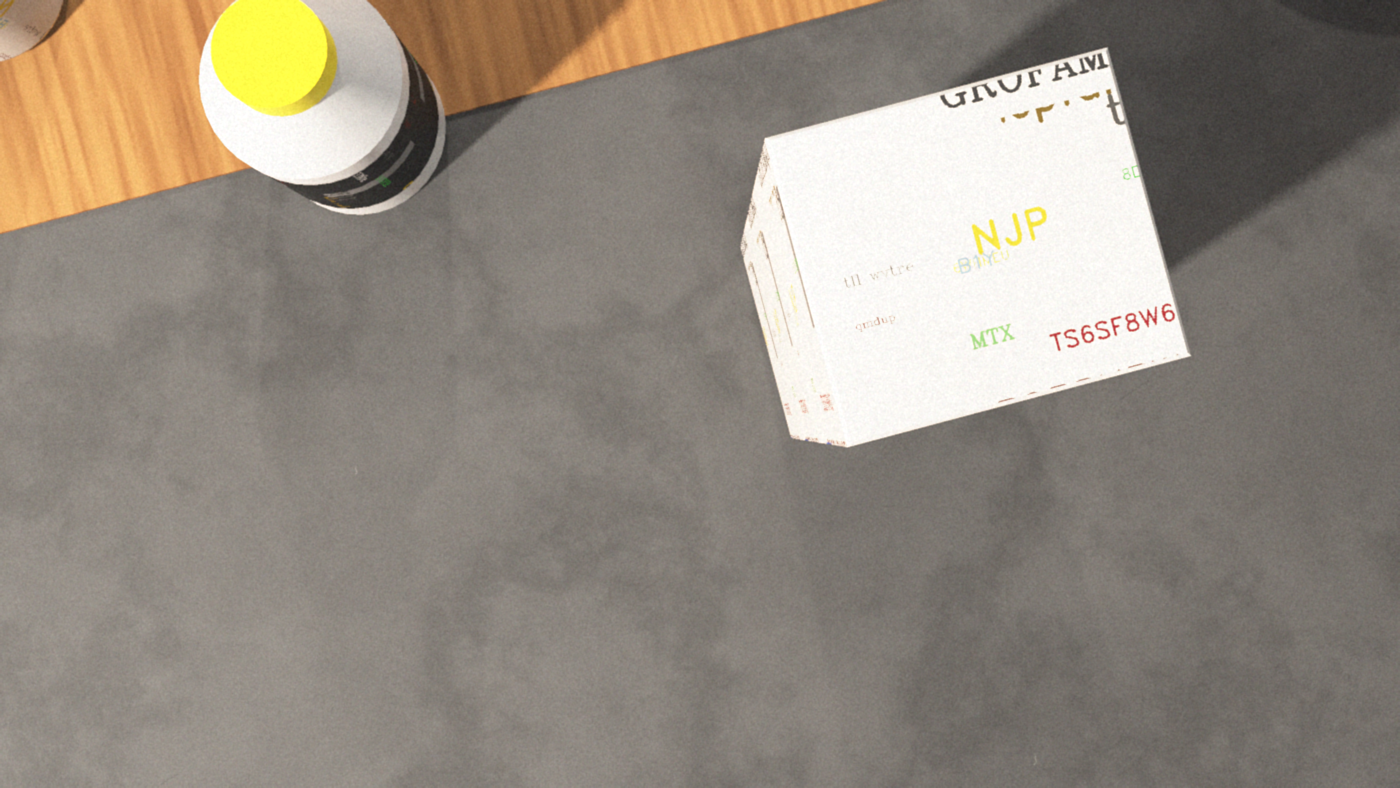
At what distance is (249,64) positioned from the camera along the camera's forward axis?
1.442ft

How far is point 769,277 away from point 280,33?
141 millimetres

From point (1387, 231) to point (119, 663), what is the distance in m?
0.436

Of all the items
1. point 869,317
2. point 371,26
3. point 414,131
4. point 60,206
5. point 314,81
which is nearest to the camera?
point 869,317

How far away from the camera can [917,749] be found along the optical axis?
1.819 ft

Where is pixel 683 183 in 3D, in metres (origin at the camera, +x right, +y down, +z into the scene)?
(-0.005, -0.069, 0.558)

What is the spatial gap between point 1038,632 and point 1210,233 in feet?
0.464

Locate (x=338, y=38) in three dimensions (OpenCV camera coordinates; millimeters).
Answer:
(-97, -95, 457)

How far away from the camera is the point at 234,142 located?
0.471 meters

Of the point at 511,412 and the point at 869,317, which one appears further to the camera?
the point at 511,412

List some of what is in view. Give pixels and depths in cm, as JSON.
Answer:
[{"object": "box", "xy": [957, 254], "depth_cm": 34.3}]

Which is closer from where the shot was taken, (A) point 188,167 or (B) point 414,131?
(B) point 414,131

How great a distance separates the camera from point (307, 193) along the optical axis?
51.0 cm

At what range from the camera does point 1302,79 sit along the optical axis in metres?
0.558

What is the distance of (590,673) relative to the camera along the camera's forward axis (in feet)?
1.821

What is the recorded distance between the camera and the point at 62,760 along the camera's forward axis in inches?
21.83

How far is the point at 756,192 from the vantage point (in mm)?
412

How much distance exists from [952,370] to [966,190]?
36 mm
